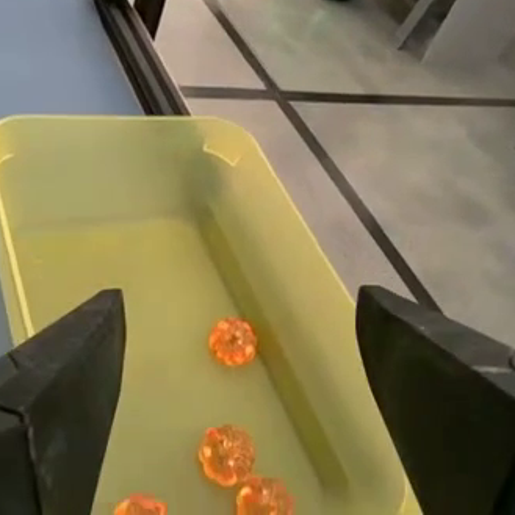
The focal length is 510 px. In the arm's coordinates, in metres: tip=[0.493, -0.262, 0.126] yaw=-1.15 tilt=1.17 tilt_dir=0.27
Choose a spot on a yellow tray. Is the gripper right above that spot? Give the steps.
Yellow tray: at (44, 208)
Spot straight below the gripper: (108, 496)
Error right in the picture ≈ -0.050 m
Error up in the picture ≈ 0.120 m
Picture right, in the arm's axes = (cos(yaw), sin(yaw)) = (cos(-1.15), sin(-1.15)) = (0.408, -0.913)
Picture up, in the arm's axes = (-sin(yaw), cos(yaw)) = (0.913, 0.408)
Move = error right × picture right + error up × picture up = -0.050 × (0.408, -0.913) + 0.120 × (0.913, 0.408) = (0.089, 0.095) m
Target = tip + move = (0.493, -0.262) + (0.089, 0.095) = (0.582, -0.167) m
Length of the move = √(0.089² + 0.095²) = 0.130 m
Lined up (within 0.02 m)? 0.130 ≥ 0.02, so no
